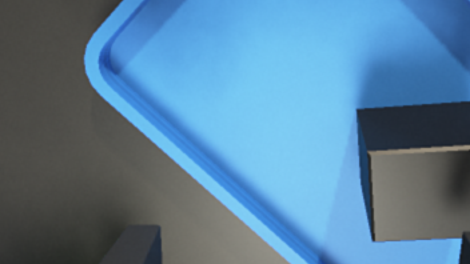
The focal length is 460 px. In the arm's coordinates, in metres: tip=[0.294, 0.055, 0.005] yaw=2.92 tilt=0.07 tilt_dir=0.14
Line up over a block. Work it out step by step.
Block: at (434, 171)
Where the gripper would land: (311, 154)
Error right in the image ≈ 0.032 m
Error up in the image ≈ 0.013 m, ignoring height (the point only appears below the landing spot because of the viewpoint)
Image right, in the arm's axes = (cos(yaw), sin(yaw)) = (cos(2.92), sin(2.92)) = (-0.976, 0.220)
Image up, in the arm's axes = (-sin(yaw), cos(yaw)) = (-0.220, -0.976)
Move = error right * image right + error up * image up = 0.032 * (-0.976, 0.220) + 0.013 * (-0.220, -0.976) = (-0.034, -0.006) m
New position = tip + move = (0.294, 0.055) + (-0.034, -0.006) = (0.260, 0.049) m
Distance to move = sqrt((-0.034)^2 + (-0.006)^2) = 0.035 m
Lined up before moving (within 0.02 m)? 0.035 >= 0.02, so no
